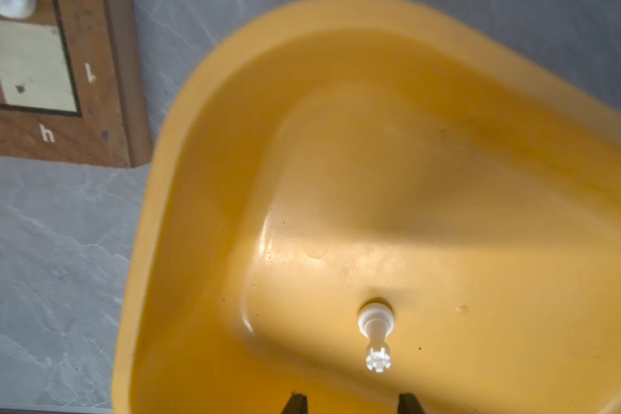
Which side of the image would the yellow tray @ (376, 159) move toward on its way to the board @ (62, 106), the left or the right? Left.
In the image, which vertical direction moves the gripper toward the yellow tray @ (376, 159)? Up.
If the gripper moves 10cm straight forward, do its fingertips overshoot the position level with the yellow tray @ (376, 159)? Yep.
